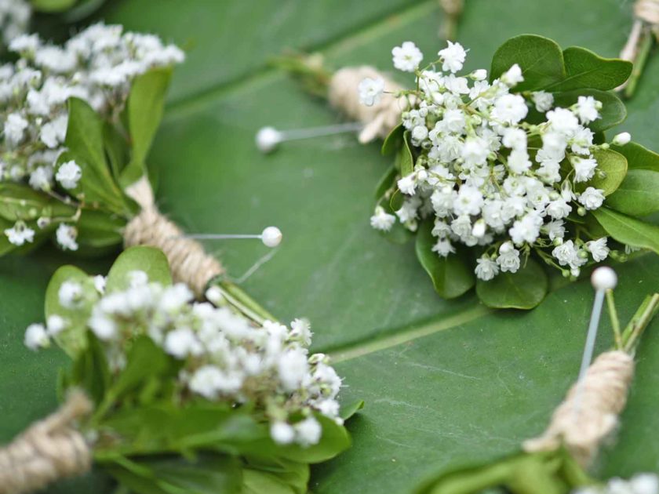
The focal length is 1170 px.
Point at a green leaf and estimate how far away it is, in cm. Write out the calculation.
Pixel: (91, 157)
Edge pixels: (70, 97), (111, 211)
Apparent span = sqrt((111 - 70)**2 + (211 - 97)**2) = 121 px
Physical span ~ 2.7 cm
Distance = focal length * physical span / apparent span = 1170 * 2.7 / 121 = 26.1 cm
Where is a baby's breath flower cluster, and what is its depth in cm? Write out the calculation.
Pixel: (210, 350)
Edge pixels: (59, 292), (338, 405)
Apparent span = sqrt((338 - 59)**2 + (405 - 292)**2) = 301 px
Physical span ~ 5.9 cm
Distance = focal length * physical span / apparent span = 1170 * 5.9 / 301 = 22.9 cm
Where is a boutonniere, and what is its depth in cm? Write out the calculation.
Pixel: (176, 397)
Edge pixels: (26, 343), (347, 439)
Apparent span = sqrt((347 - 26)**2 + (439 - 343)**2) = 335 px
Physical span ~ 6.5 cm
Distance = focal length * physical span / apparent span = 1170 * 6.5 / 335 = 22.7 cm
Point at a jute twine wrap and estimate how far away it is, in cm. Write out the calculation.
Pixel: (169, 241)
Edge pixels: (126, 190), (208, 282)
Apparent span = sqrt((208 - 126)**2 + (282 - 190)**2) = 123 px
Physical span ~ 2.8 cm
Distance = focal length * physical span / apparent span = 1170 * 2.8 / 123 = 26.6 cm
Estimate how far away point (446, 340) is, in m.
0.264
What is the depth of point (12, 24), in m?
0.302
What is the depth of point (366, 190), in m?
0.288
